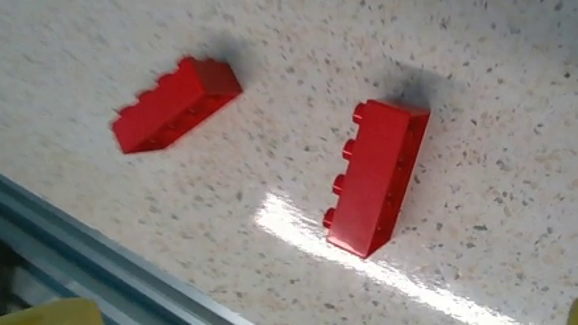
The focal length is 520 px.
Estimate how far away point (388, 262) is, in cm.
24.1
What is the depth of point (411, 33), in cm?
22.9
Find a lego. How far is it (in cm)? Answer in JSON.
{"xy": [380, 156], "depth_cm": 20.7}
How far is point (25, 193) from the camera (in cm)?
35.6
